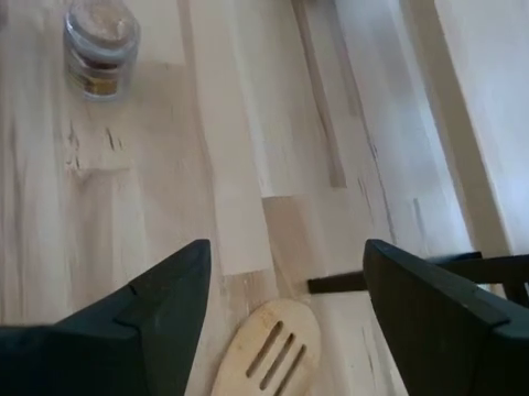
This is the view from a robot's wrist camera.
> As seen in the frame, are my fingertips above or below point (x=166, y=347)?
above
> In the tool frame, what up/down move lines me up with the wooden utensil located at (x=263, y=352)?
0.121 metres down
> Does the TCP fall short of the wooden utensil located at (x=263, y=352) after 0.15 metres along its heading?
no
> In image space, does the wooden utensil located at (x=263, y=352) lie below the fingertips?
yes
